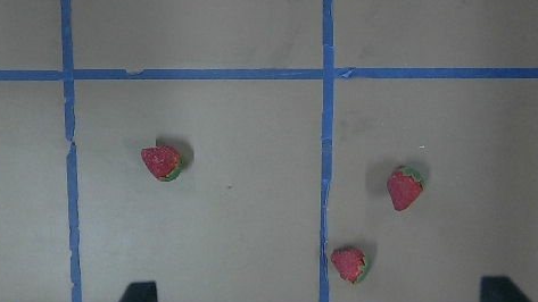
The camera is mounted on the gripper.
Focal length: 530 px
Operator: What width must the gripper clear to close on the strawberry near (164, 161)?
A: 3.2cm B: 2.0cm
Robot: A
